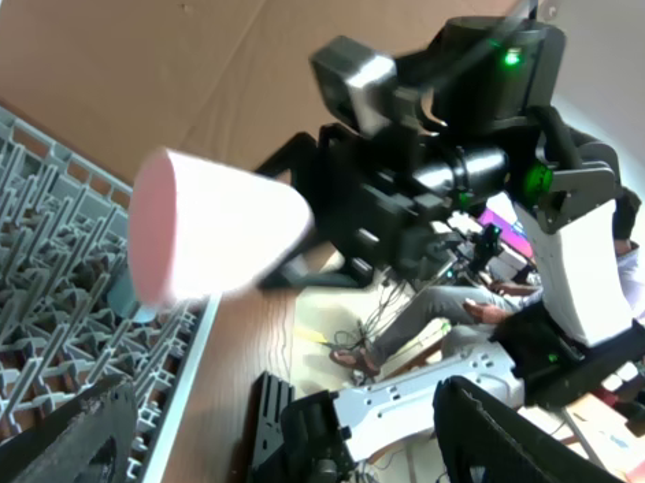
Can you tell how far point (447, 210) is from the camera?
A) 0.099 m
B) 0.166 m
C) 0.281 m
C
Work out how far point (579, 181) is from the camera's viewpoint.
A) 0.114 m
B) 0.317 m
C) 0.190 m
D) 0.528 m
B
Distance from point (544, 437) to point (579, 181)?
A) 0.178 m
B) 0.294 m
B
